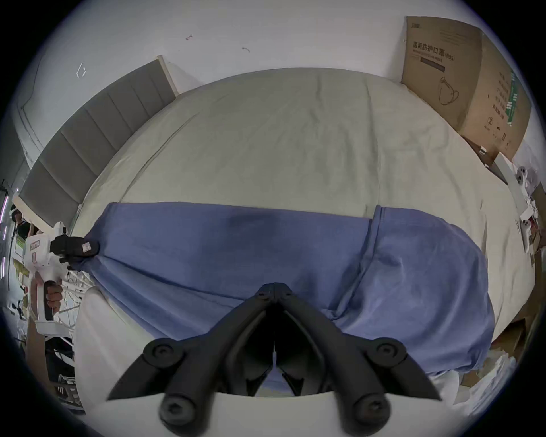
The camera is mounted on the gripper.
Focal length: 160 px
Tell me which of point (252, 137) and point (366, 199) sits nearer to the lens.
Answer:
point (366, 199)
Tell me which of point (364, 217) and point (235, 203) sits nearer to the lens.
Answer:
point (364, 217)
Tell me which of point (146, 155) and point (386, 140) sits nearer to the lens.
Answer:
point (386, 140)
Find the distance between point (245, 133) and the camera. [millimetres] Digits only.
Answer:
286
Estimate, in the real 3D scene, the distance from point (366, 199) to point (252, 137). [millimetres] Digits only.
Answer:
220
